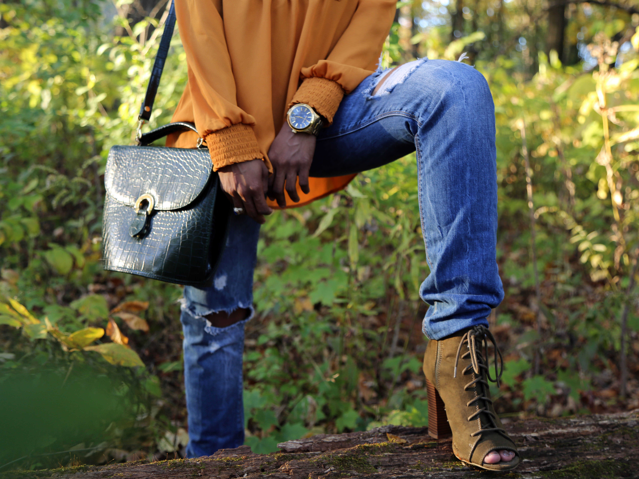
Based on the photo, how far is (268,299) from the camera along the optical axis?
7.95ft

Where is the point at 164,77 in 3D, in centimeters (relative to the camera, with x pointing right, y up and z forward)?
(-99, 104, 287)

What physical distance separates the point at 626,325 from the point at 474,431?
2.01 metres

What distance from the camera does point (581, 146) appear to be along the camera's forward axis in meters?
3.23

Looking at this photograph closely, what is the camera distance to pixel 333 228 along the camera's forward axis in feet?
9.15

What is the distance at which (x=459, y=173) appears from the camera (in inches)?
43.1

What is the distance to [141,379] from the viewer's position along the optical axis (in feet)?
6.77

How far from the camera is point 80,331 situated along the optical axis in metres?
1.56

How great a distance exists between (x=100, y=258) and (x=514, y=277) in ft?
11.0

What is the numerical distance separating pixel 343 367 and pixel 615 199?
1823 mm

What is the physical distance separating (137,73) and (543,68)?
12.1ft

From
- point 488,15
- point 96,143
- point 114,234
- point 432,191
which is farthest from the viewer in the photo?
point 488,15

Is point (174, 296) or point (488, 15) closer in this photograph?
point (174, 296)

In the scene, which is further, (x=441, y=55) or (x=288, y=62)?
(x=441, y=55)

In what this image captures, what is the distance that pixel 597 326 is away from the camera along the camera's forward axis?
2.51 meters

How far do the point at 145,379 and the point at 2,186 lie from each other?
5.64ft

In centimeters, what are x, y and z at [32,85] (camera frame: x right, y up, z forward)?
(-238, 128, 371)

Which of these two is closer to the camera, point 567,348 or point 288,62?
point 288,62

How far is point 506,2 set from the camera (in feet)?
49.2

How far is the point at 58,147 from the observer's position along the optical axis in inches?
147

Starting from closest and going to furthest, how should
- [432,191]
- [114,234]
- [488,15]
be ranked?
[432,191]
[114,234]
[488,15]

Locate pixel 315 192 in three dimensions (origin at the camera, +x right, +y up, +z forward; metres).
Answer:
(-0.01, 0.17, 1.56)

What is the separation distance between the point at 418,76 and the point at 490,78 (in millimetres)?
3405
